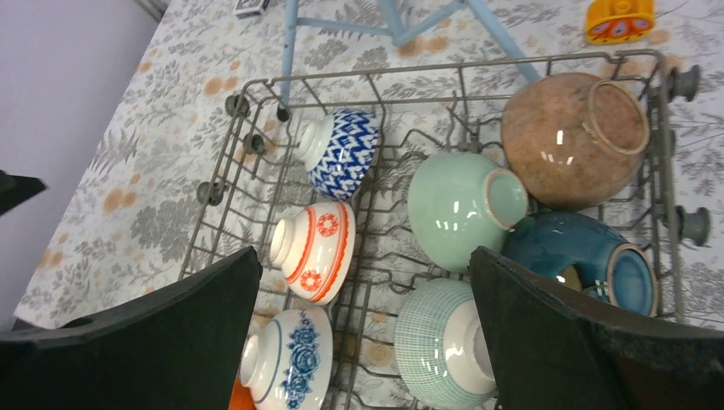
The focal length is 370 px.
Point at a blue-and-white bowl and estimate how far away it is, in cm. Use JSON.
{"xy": [340, 138], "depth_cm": 38.5}
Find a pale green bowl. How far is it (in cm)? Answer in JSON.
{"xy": [466, 194], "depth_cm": 31.0}
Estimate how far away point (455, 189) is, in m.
0.32
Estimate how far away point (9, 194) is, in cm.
33.7
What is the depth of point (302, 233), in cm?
36.0
